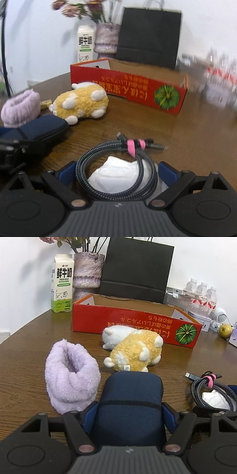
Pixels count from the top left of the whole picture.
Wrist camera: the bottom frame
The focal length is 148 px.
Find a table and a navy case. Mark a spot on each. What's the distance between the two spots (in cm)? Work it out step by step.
Table: at (22, 376), depth ≈ 18.6 cm
Navy case: at (131, 399), depth ≈ 13.7 cm
Difference in the image plane ≈ 17.0 cm
Depth difference = 18.6 - 13.7 = 4.9 cm
Distance = sqrt(difference in the image plane^2 + depth difference^2) = sqrt(17.0^2 + 4.9^2) = 17.7 cm
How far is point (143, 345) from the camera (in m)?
0.208
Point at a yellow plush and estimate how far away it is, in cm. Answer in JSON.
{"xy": [137, 354], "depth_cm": 19.8}
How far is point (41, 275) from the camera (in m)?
0.512
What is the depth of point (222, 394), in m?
0.207
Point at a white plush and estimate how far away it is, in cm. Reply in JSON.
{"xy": [115, 334], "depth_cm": 25.7}
